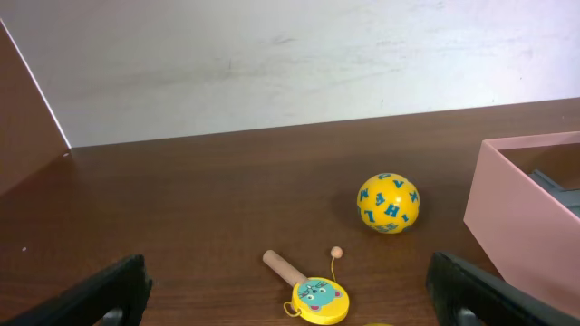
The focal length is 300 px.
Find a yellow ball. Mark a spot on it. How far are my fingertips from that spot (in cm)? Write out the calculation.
Where the fingertips would meet: pixel (288, 267), depth ≈ 9.5 cm
Yellow ball: pixel (387, 200), depth ≈ 31.4 cm
Ahead = object depth − fingertip depth = 31.4 − 9.5 = 21.9 cm
Right of the fingertips ≈ 10.3 cm
Down from the fingertips ≈ 0.6 cm
Straight-line distance = √(ahead² + right² + down²) = √(21.9² + 10.3² + 0.6²) = 24.2 cm
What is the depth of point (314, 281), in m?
0.278
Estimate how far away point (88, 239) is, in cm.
39.6
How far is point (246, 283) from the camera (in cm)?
30.4
